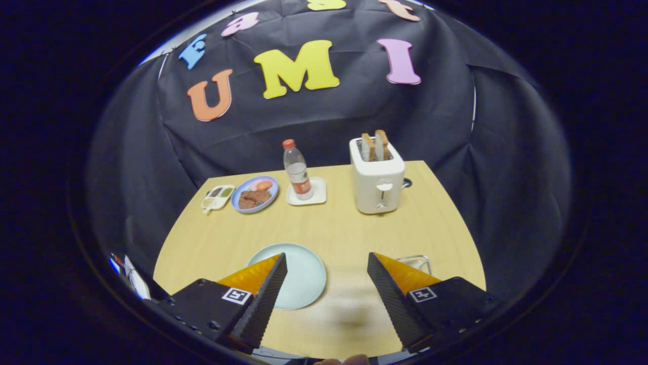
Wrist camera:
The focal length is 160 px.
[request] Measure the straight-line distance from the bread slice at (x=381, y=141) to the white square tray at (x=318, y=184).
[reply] roughly 0.293m
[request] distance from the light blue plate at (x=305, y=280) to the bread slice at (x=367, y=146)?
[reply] roughly 0.407m
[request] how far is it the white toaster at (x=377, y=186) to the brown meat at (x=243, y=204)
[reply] roughly 0.456m
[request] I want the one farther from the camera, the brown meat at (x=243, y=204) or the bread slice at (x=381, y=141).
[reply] the brown meat
